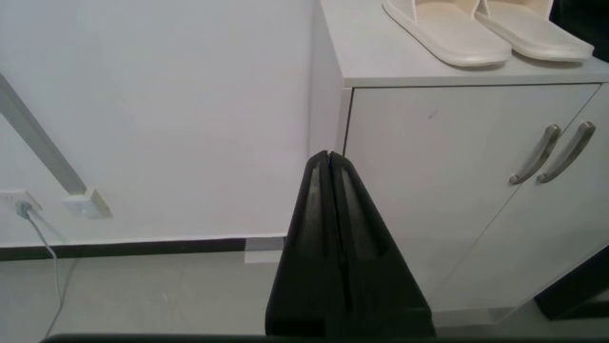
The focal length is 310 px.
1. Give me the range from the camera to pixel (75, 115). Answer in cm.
66.7 cm.
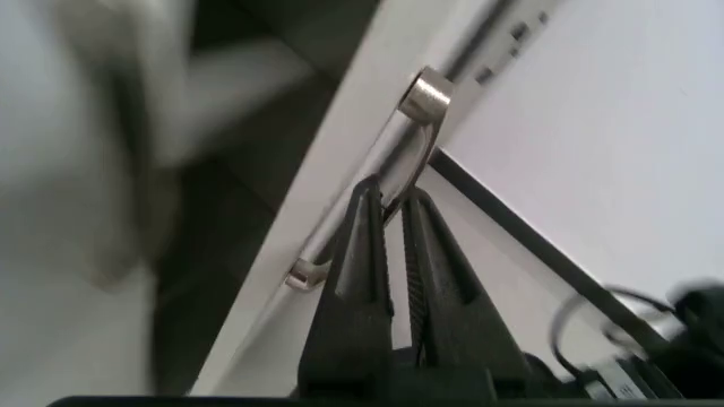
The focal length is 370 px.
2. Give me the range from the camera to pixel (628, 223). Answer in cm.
110.5 cm.
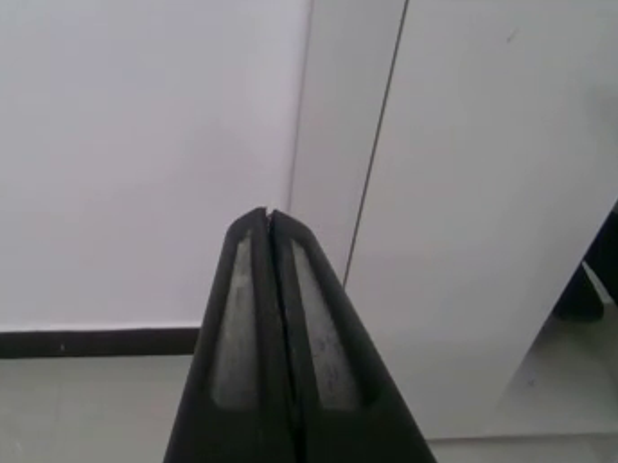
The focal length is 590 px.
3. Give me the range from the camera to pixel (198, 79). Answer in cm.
81.0 cm.
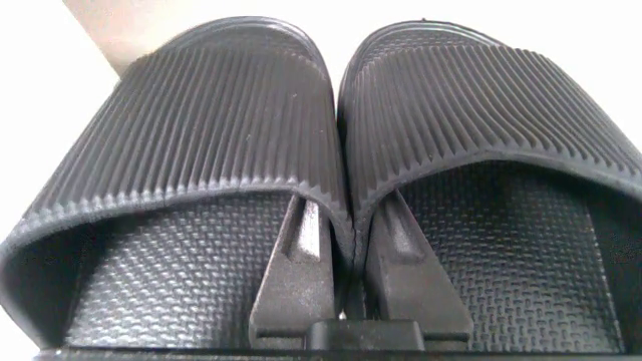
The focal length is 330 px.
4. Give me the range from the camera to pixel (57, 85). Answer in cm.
19.8 cm.
